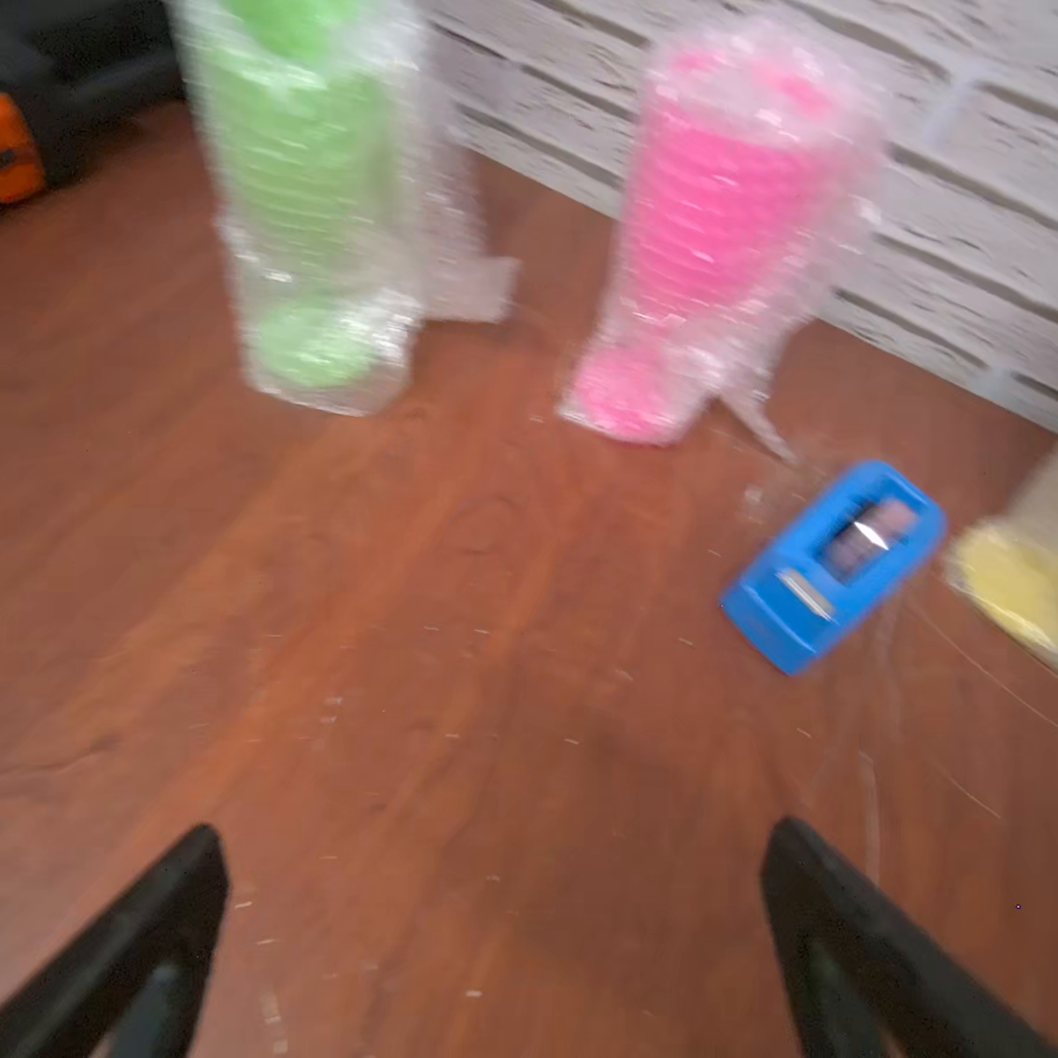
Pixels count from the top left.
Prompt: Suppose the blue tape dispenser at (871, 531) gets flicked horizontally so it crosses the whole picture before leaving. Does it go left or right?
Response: left

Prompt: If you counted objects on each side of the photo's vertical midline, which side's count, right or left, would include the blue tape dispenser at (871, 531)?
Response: right

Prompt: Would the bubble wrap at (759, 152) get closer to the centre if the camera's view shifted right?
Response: yes

